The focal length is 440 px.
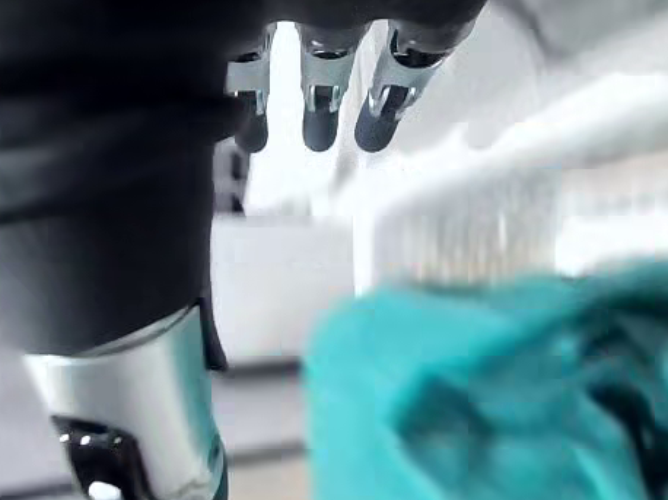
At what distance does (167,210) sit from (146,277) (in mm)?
11

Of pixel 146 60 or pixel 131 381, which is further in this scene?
pixel 131 381

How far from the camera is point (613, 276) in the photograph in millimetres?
124

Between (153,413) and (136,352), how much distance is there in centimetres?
1.4

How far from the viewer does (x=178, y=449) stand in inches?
3.10

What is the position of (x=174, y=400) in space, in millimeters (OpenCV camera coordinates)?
(-28, 27, 75)

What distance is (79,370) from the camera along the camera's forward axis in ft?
0.217

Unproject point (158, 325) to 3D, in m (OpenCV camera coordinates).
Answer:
(-0.028, 0.012, 0.068)

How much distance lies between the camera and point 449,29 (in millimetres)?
103

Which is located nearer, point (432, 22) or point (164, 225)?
point (164, 225)

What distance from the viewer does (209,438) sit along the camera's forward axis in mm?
86

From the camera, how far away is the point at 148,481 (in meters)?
0.077

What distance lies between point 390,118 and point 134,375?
5.44 inches

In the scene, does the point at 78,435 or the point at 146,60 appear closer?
the point at 146,60

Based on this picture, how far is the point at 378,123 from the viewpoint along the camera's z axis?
17.7cm

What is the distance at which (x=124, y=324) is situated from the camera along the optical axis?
64 mm

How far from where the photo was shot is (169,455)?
0.255ft

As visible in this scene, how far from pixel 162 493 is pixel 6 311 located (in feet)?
0.149

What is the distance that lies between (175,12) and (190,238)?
0.031m

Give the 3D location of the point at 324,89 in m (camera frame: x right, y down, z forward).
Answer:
(-0.004, -0.060, 0.167)
